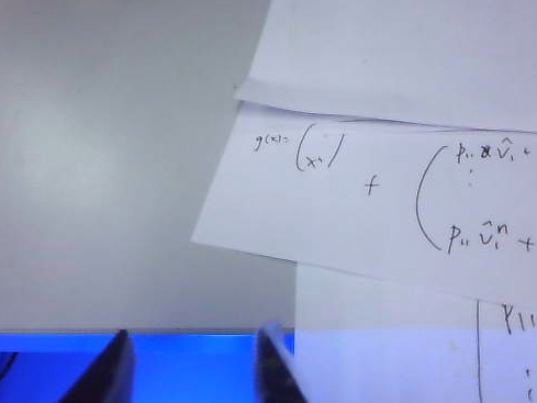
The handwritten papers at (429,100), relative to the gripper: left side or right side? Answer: right
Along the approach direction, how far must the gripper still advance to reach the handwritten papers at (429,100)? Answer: 109mm
